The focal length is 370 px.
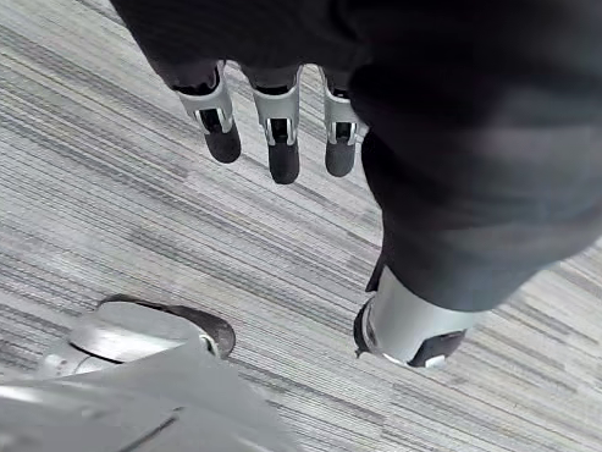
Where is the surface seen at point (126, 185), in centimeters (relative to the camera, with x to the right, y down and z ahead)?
(-24.3, -5.7, 53.9)

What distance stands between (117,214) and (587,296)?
932 mm

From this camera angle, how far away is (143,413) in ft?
0.45

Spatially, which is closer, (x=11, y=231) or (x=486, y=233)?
(x=486, y=233)

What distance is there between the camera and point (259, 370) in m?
0.55

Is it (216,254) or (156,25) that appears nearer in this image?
(156,25)

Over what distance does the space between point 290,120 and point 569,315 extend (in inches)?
33.50

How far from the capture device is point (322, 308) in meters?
0.59

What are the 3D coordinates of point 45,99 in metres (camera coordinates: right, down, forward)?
(-0.345, -0.171, 0.528)

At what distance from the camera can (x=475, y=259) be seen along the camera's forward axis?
0.07m

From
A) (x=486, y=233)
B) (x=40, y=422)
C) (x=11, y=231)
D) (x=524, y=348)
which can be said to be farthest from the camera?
(x=524, y=348)

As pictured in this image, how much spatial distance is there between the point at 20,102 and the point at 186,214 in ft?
0.84

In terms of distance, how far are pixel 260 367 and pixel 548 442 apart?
59.7cm

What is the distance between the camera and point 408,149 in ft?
0.20

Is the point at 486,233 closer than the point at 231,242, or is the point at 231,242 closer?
the point at 486,233

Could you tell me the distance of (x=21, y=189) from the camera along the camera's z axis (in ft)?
1.66

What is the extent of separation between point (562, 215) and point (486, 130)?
0.084 ft

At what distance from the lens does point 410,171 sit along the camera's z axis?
2.51 inches

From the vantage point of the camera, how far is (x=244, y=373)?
54.5 cm

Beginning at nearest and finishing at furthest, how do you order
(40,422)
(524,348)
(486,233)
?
(486,233), (40,422), (524,348)

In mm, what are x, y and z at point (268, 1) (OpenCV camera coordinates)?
(-6, -39, 64)

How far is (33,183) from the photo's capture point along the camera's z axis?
0.51 m

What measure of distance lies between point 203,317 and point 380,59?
0.53 metres
